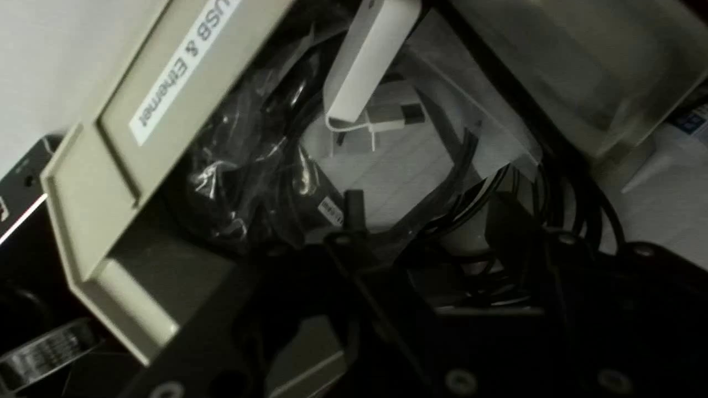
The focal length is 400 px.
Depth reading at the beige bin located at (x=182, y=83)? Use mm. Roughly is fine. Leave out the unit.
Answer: 134
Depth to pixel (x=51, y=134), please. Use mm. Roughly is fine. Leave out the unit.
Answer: 197
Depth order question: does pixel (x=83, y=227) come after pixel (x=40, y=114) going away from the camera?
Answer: No
